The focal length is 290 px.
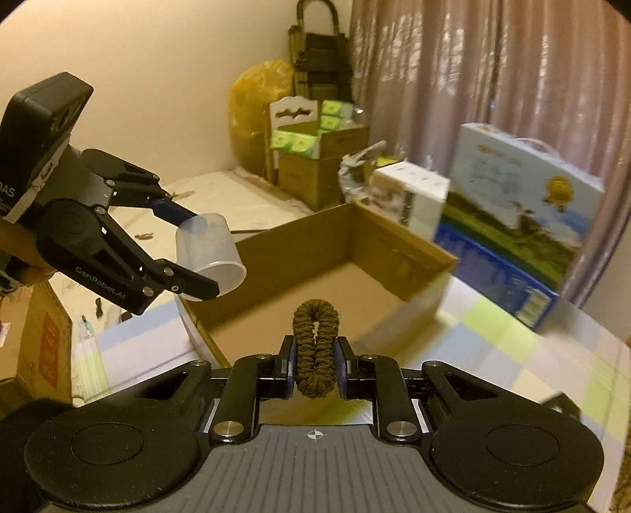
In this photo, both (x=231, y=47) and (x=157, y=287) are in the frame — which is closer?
(x=157, y=287)

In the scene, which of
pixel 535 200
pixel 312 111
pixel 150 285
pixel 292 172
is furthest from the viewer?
pixel 312 111

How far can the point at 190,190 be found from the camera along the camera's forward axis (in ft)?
4.815

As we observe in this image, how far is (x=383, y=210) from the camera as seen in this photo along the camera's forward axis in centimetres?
65.0

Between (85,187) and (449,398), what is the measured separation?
0.223 m

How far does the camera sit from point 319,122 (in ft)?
4.837

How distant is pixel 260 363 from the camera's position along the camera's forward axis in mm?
95

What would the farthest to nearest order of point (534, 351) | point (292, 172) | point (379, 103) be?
point (379, 103)
point (292, 172)
point (534, 351)

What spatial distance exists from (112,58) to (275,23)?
0.963 metres

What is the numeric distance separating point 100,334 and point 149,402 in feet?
1.519

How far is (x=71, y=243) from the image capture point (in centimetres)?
11.5

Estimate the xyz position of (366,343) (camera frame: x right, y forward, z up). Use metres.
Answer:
(0.052, 0.291, -0.071)

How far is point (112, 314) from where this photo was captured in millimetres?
761

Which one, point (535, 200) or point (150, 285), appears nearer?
point (150, 285)

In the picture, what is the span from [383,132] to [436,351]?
1.660 metres

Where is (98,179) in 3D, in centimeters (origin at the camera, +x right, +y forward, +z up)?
(-15.3, 16.0, 6.6)

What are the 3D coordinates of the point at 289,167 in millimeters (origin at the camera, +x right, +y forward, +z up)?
(-117, 1332, 497)

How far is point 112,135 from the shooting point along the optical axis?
116.3 centimetres

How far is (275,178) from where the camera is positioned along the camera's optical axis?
1497 mm

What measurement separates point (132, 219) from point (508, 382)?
5.055ft

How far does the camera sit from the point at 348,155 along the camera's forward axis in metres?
1.225

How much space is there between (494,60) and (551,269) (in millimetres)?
1240

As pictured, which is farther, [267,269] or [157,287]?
[267,269]
